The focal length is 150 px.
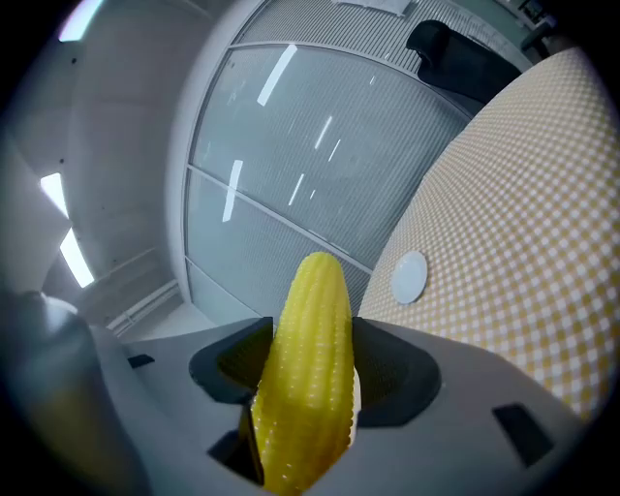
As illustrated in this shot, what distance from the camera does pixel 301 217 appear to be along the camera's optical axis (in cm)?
86.8

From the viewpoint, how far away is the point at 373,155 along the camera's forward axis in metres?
0.62

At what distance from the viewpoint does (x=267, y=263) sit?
1.07 meters

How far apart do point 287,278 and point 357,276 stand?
0.51m

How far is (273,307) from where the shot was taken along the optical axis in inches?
49.29

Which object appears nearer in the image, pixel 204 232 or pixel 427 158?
pixel 427 158

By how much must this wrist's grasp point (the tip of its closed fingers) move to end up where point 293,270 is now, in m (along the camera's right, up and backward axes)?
(-0.117, -0.114, -0.923)

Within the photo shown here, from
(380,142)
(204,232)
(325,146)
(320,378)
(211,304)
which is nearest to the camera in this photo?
(320,378)

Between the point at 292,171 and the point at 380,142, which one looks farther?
the point at 292,171

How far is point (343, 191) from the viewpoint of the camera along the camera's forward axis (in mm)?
740

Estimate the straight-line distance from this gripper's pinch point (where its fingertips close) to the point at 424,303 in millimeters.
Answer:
288

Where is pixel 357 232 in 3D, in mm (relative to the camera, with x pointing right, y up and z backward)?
(268, 86, -800)

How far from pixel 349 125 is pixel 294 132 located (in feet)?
0.96

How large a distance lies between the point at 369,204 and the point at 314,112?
577mm

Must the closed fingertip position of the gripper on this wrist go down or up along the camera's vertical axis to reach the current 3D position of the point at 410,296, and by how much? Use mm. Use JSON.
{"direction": "down", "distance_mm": 60}

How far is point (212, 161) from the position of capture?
890mm

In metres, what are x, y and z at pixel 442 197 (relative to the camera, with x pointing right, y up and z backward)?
(0.407, 0.155, -0.348)

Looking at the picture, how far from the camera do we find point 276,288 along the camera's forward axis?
1146 millimetres

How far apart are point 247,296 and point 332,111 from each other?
1.56 m

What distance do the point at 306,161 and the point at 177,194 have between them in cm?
136.0

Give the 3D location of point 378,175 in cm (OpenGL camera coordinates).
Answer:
(34.1, 36.0, -65.5)

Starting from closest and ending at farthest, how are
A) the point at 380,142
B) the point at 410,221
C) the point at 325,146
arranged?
the point at 410,221
the point at 380,142
the point at 325,146

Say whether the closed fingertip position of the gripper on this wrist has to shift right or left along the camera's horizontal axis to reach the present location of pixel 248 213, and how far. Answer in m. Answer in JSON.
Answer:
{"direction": "left", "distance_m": 0.425}

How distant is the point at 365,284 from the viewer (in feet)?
2.96

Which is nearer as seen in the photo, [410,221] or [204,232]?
[410,221]

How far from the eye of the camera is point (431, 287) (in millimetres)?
253

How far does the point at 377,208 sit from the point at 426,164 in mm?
347
